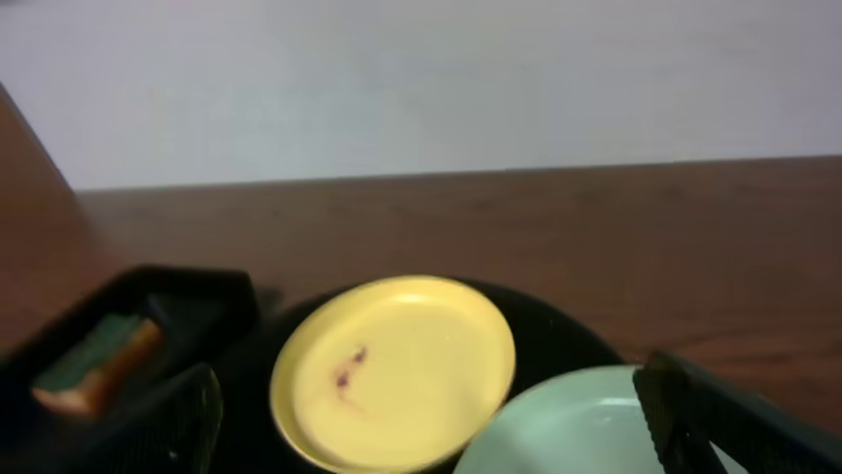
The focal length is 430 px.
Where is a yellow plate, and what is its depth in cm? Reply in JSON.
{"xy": [392, 374], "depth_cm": 33.7}
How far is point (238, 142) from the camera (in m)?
0.704
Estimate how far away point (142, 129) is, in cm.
74.6
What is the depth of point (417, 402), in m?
0.311
